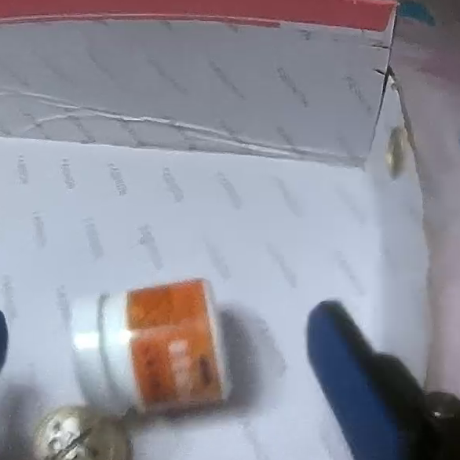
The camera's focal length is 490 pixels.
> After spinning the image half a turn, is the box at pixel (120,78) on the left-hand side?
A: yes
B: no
B
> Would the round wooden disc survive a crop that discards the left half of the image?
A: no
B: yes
A
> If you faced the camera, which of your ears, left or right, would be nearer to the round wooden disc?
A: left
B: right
B
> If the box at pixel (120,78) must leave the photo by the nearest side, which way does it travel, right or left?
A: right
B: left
B
